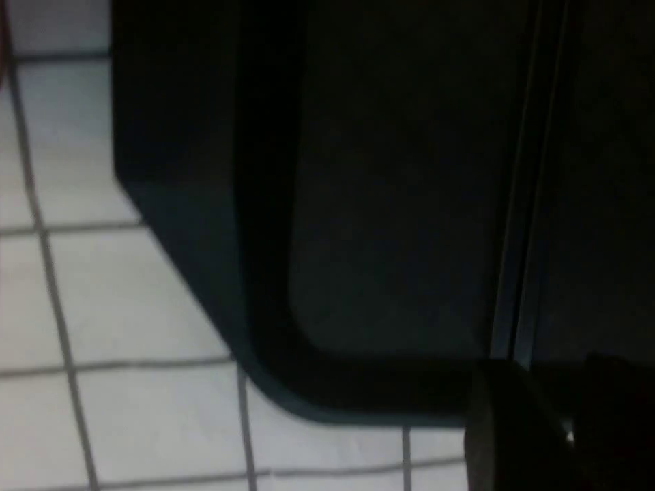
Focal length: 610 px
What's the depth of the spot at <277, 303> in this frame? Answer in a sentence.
It's roughly 16.1 centimetres from the lens.
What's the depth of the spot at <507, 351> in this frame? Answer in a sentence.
It's roughly 17.7 centimetres from the lens.
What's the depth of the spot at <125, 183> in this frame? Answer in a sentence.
It's roughly 13.2 centimetres from the lens.
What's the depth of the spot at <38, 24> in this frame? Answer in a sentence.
It's roughly 14.6 centimetres from the lens.
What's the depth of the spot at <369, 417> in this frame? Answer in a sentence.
It's roughly 17.0 centimetres from the lens.
